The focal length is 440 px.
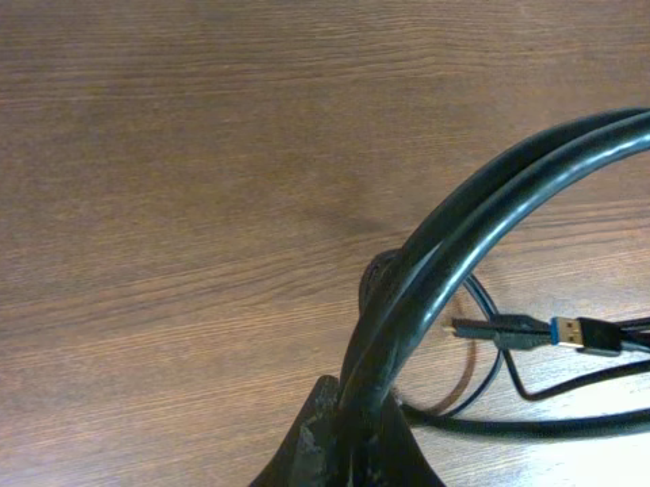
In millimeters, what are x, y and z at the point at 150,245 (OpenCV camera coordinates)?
(-130, 2, 342)

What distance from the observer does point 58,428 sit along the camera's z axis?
32.2 centimetres

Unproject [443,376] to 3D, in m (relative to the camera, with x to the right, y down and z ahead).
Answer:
(0.097, 0.109, 0.353)

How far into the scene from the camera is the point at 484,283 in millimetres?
364

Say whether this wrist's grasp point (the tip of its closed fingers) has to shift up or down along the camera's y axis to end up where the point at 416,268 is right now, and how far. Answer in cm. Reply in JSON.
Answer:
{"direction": "up", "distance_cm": 3.0}

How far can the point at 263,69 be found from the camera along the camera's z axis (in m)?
0.365

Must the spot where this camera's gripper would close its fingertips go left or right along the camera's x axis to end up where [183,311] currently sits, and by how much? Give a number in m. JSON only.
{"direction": "left", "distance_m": 0.112}

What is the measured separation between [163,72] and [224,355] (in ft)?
0.741

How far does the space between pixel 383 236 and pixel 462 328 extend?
10.0cm

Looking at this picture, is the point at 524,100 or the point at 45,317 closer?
the point at 45,317

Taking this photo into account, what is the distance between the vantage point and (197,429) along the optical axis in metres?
0.331

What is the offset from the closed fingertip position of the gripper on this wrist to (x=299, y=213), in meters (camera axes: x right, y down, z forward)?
(-0.026, -0.058, 0.260)

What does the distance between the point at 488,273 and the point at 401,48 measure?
21.0 centimetres

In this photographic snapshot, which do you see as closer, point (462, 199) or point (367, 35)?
point (462, 199)

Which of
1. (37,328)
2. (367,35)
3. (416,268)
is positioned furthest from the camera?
(367,35)

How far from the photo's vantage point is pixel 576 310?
370mm

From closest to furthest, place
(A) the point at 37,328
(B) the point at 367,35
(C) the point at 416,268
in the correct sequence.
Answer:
(C) the point at 416,268, (A) the point at 37,328, (B) the point at 367,35

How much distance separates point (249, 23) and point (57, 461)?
0.360 m

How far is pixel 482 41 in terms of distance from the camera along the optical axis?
0.388m

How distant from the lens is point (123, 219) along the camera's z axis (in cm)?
34.2

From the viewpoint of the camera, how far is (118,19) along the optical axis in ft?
1.172

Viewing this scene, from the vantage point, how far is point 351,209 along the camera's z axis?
1.180 feet

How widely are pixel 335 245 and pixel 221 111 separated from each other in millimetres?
140

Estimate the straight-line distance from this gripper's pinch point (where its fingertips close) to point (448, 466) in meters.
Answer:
0.305

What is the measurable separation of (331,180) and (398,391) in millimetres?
179

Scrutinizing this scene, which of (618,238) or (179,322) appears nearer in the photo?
(179,322)

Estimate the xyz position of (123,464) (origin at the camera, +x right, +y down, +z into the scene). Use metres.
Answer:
(-0.143, 0.158, 0.324)
